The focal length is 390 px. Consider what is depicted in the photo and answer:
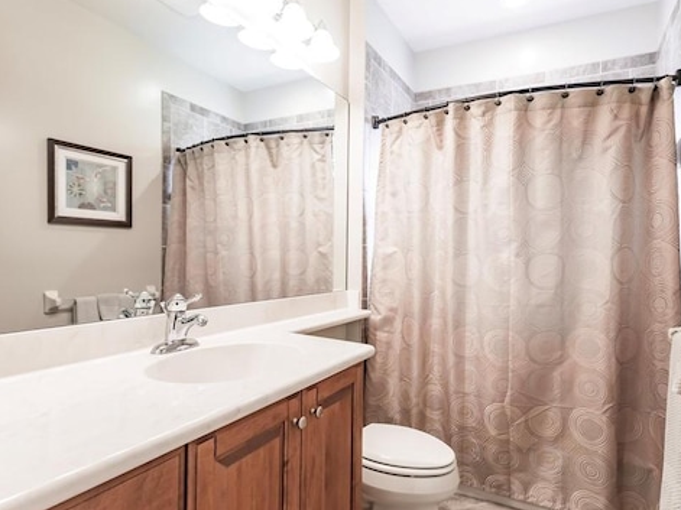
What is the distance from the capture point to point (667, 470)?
118 centimetres

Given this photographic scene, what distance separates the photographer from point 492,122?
1.79 m

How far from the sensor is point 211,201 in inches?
57.5

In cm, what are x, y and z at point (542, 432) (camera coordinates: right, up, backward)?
(91, -80, -165)

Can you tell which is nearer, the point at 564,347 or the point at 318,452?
the point at 318,452

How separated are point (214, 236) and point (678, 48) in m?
2.05

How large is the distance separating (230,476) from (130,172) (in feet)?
2.94

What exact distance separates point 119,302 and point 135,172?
0.38 metres

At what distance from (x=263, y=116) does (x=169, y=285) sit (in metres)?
0.80

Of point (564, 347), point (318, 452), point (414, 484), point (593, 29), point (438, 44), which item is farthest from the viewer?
point (438, 44)

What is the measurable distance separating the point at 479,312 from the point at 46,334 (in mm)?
1583

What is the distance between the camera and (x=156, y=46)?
1.30 meters

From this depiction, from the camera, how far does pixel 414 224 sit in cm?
197

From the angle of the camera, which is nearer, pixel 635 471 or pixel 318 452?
pixel 318 452

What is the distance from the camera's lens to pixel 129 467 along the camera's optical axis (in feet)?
1.93

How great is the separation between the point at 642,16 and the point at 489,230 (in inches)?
59.0

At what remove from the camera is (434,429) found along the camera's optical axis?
1897 mm

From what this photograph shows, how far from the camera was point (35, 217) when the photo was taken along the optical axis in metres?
1.02

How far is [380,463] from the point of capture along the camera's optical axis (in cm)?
142

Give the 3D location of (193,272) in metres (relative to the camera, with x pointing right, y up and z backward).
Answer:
(-0.49, -0.06, -1.37)

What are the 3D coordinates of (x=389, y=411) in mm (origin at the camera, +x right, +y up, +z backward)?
(267, -821, -2012)

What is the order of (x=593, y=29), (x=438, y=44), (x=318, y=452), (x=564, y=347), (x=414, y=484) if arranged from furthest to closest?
(x=438, y=44)
(x=593, y=29)
(x=564, y=347)
(x=414, y=484)
(x=318, y=452)

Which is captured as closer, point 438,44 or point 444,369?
point 444,369
